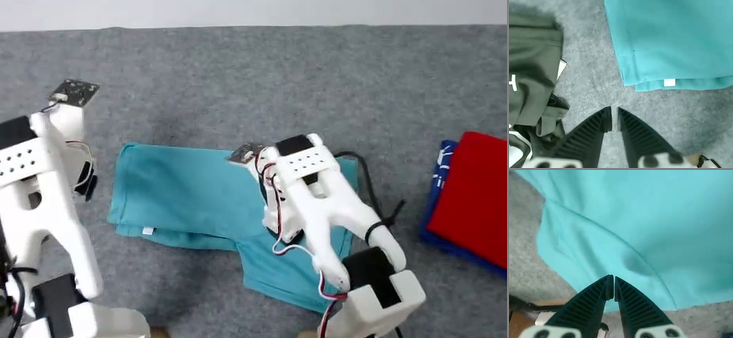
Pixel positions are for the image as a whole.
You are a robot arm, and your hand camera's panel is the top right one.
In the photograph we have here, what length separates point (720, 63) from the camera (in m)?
0.198

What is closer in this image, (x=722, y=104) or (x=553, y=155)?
(x=553, y=155)

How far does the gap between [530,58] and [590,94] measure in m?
0.083

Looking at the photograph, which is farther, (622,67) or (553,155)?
(622,67)

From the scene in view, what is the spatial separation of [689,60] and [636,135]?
5.57 inches

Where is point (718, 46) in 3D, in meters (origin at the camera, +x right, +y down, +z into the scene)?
(0.119, -0.045, 0.192)

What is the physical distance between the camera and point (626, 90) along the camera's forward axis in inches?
8.41

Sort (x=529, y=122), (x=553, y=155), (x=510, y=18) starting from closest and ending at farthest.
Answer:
1. (x=553, y=155)
2. (x=510, y=18)
3. (x=529, y=122)

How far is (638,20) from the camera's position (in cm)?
18.4

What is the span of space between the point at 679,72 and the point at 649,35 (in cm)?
6.3

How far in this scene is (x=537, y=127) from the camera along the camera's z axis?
0.704 ft

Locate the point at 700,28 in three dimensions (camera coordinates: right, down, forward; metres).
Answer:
(0.094, -0.065, 0.186)

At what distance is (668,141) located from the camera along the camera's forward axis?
0.782 ft

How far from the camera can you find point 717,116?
0.731 ft

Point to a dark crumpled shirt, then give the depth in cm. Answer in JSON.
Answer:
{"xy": [530, 66], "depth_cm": 18.4}

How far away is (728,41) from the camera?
0.622ft

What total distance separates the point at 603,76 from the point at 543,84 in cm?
7.3

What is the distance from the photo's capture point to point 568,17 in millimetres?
185
